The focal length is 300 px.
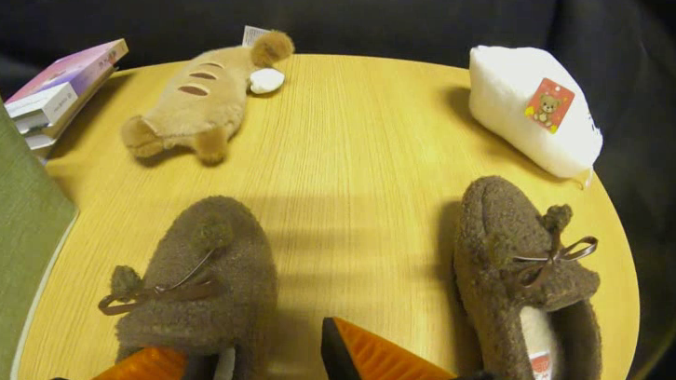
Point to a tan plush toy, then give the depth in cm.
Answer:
[193, 101], 25.9 cm

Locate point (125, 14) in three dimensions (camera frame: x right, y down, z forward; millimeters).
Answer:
(-388, -416, 396)

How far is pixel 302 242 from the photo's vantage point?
0.23m

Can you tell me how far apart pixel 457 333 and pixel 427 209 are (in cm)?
12.1

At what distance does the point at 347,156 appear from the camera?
0.983 feet

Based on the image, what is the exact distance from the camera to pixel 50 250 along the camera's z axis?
0.591 ft

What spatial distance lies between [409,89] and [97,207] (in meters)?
0.43

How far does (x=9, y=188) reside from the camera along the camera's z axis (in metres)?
0.13

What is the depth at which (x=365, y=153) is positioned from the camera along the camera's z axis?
0.30 metres

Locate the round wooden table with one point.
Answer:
(358, 134)

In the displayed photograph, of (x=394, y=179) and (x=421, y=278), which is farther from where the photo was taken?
(x=394, y=179)

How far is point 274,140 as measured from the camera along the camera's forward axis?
0.31 m

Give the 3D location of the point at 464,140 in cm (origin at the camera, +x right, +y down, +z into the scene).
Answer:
(14.9, -6.6, 33.2)

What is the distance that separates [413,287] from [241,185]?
17.5 centimetres

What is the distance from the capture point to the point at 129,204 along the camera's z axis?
0.24 m

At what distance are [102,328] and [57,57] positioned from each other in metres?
0.75

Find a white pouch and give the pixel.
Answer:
[528,107]

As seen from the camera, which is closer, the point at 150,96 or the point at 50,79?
the point at 50,79

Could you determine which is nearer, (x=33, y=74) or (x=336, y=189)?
(x=336, y=189)

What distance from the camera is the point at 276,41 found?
0.33 metres
